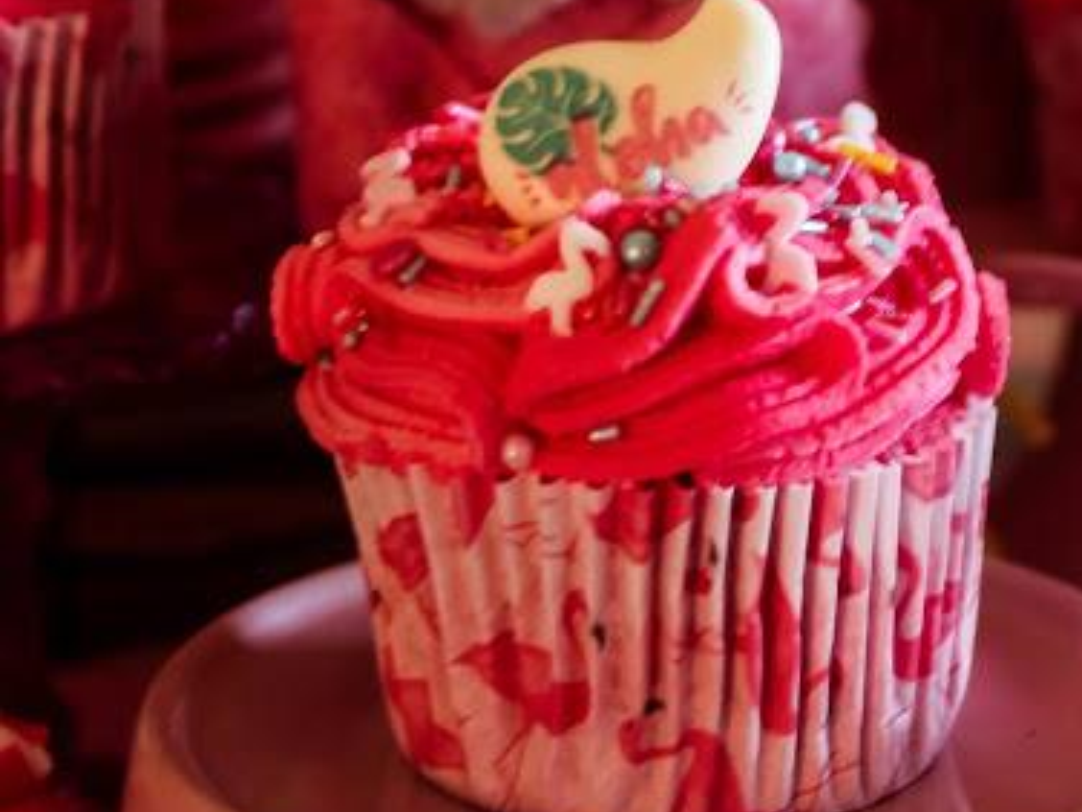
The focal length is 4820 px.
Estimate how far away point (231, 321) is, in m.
0.61
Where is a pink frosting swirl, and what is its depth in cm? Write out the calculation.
Position in the image: (648, 321)
Opposite edges: (280, 332), (999, 309)
Apparent size = sqrt((999 - 280)^2 + (332 - 309)^2) = 719 px
True size: about 7.7 cm
Distance = focal length * true size / apparent size = 4820 * 7.7 / 719 = 51.6 cm
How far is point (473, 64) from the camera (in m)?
0.61
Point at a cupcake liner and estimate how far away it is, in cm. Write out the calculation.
Position in the image: (677, 634)
Opposite edges: (378, 652), (971, 623)
Apparent size = sqrt((971 - 378)^2 + (652 - 623)^2) = 594 px
True size: about 6.5 cm
Distance = focal length * true size / apparent size = 4820 * 6.5 / 594 = 52.7 cm
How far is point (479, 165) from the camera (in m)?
0.54
